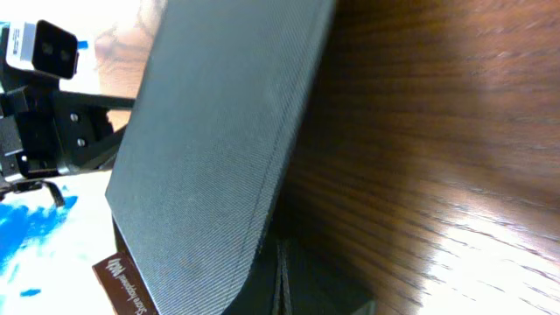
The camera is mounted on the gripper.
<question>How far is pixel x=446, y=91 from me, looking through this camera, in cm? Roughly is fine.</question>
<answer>Approximately 9cm.</answer>
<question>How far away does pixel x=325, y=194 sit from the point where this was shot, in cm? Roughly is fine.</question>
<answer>That's 14cm.</answer>
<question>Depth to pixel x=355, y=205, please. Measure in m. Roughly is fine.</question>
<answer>Depth: 0.13m.</answer>
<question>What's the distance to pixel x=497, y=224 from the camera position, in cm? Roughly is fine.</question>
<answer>Pixel x=497, y=224 sits about 9cm away.</answer>
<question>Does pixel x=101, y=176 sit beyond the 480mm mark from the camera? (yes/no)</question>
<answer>Yes</answer>
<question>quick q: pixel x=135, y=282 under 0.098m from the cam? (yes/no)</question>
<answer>No</answer>
